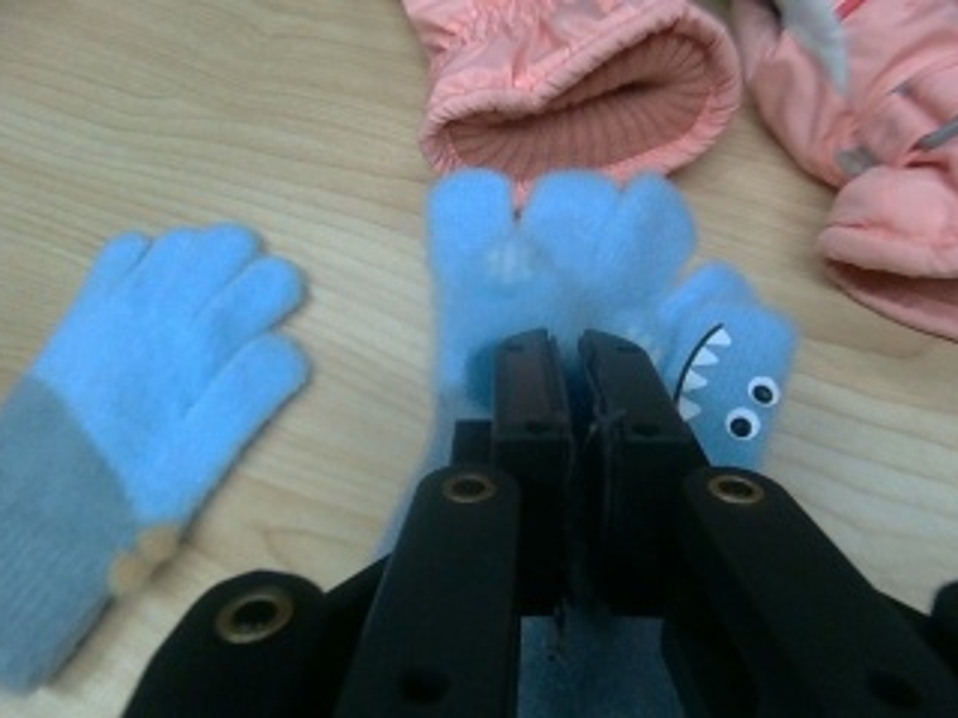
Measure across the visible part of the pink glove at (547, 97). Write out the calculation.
True size ≈ 9.4 cm
Edge pixels: (429, 97), (737, 97)
Size in pixels = 737 − 429 = 308 px
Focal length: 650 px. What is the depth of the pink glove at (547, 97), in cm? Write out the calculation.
Depth = focal length × true size ÷ size in pixels = 650 × 9.4 ÷ 308 = 19.8 cm
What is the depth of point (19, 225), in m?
0.23
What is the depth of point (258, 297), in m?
0.20
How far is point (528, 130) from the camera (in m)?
0.20
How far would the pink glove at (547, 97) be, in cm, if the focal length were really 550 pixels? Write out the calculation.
Depth = focal length × true size ÷ size in pixels = 550 × 9.4 ÷ 308 = 16.8 cm
